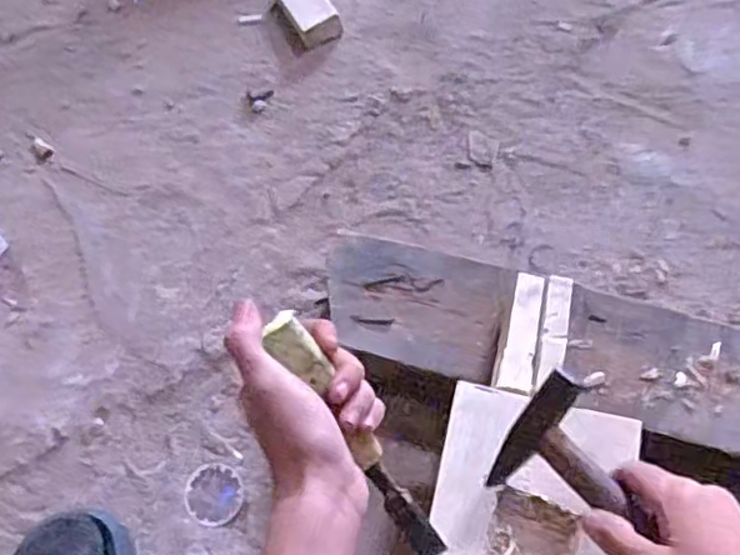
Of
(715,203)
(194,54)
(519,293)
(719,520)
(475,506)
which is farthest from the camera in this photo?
(194,54)

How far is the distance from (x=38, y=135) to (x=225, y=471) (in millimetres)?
440

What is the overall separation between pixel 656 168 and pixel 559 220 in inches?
4.78

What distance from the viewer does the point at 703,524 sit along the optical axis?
0.39 m

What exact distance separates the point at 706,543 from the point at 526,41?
63.2 centimetres

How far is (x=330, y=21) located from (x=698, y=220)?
0.46 m

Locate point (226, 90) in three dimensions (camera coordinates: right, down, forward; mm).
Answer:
(-163, -213, 845)

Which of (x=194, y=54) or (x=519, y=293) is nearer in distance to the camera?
(x=519, y=293)

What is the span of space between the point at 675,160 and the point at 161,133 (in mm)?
553

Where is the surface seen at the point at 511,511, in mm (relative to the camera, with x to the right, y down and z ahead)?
(101, 168, 538)

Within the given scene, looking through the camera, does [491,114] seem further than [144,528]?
Yes

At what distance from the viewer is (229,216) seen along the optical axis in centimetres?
77.2

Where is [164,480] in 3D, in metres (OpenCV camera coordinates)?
(-0.188, 0.186, 0.678)

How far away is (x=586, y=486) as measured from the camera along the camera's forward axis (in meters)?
0.46

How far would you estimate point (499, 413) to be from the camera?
1.795 ft

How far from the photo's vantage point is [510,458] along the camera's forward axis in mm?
472

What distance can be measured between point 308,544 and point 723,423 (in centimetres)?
39.4

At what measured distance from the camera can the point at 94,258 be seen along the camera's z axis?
74.6 centimetres

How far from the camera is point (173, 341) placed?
0.72 m

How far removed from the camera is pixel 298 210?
78.8 centimetres

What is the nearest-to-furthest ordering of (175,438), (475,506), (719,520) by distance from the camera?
(719,520) < (475,506) < (175,438)

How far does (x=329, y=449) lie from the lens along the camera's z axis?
1.295ft

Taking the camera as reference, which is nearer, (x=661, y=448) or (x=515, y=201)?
(x=661, y=448)
